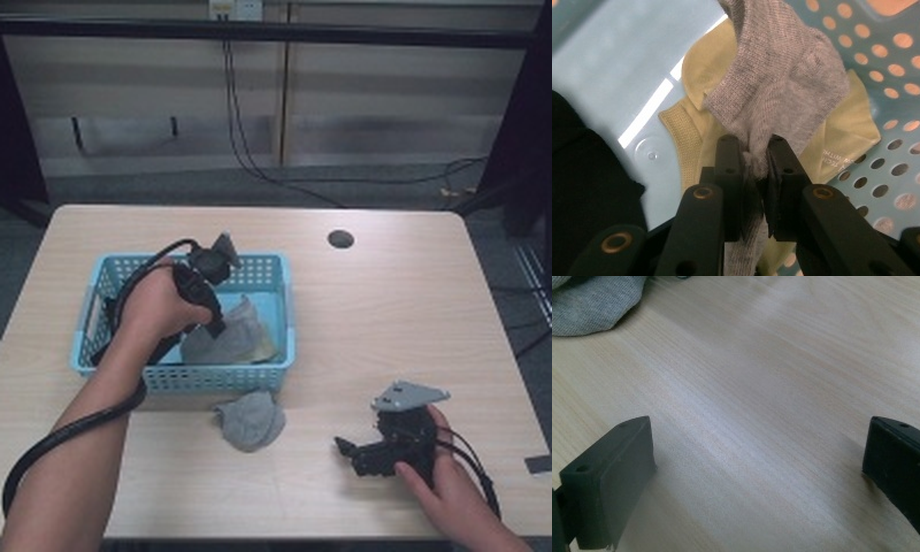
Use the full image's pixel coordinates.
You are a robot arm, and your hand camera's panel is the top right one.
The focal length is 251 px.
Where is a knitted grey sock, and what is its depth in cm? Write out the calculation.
Pixel: (781, 73)
Edge pixels: (712, 113), (821, 32)
Size in pixels = √((821 − 712)² + (113 − 32)²) = 136 px
Physical size ≈ 5.8 cm
Distance = focal length × physical size / size in pixels = 251 × 5.8 / 136 = 10.7 cm
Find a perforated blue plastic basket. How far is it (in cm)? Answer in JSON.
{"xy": [901, 143], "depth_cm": 13.9}
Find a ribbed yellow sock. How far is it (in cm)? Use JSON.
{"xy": [691, 135], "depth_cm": 16.1}
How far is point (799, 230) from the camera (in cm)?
7.8
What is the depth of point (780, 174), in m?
0.078
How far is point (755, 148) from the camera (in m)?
0.099
